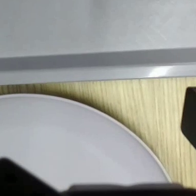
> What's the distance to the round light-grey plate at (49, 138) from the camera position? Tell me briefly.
Roughly 0.335 m.
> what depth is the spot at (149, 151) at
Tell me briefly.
Maybe 0.333 m.
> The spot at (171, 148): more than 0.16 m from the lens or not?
yes
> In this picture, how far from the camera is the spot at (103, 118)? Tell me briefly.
It's about 0.323 m away.
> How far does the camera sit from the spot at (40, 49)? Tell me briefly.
It's roughly 0.312 m from the lens.
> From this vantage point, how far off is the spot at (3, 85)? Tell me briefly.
0.319 m from the camera.
